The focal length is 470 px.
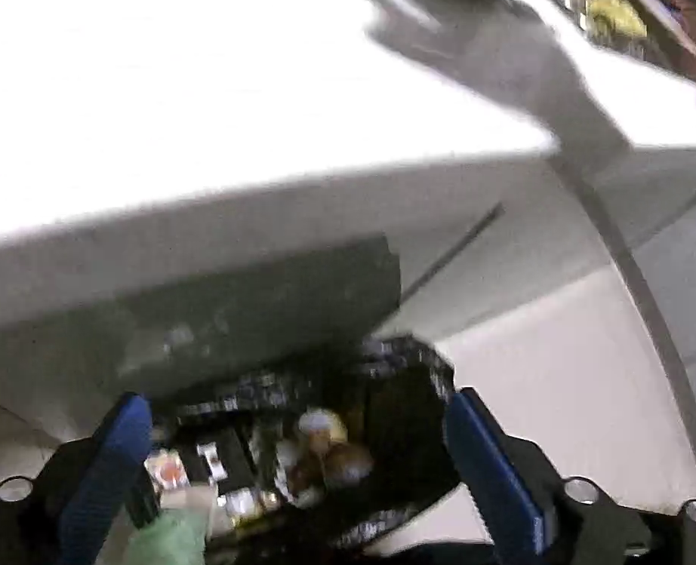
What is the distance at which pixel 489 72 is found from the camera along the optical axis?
0.694 ft

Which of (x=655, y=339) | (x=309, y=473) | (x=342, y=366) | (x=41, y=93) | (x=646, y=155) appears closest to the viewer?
(x=41, y=93)

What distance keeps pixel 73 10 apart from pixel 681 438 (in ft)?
5.955

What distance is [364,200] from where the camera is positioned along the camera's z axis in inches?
6.56

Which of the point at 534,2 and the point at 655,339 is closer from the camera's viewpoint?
the point at 534,2

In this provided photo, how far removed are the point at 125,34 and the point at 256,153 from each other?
7.4cm

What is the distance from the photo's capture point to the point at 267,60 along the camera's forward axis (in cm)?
15.5

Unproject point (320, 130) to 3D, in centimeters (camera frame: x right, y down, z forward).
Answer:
(-0.8, -5.0, 14.7)

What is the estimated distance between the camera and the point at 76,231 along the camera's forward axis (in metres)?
0.104

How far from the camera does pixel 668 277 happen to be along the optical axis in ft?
4.052

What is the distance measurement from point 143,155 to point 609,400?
4.517 feet

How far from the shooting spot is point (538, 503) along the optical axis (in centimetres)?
7.0

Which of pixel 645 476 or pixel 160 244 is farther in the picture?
pixel 645 476

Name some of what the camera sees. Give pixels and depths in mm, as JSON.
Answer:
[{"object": "black trash bag", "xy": [373, 469], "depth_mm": 702}]

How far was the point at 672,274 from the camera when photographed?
47.90 inches

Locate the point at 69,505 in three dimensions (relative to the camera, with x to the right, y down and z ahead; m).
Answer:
(-0.047, 0.039, 0.062)

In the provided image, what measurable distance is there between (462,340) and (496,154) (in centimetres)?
89.3

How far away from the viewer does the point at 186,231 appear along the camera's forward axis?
0.131 metres
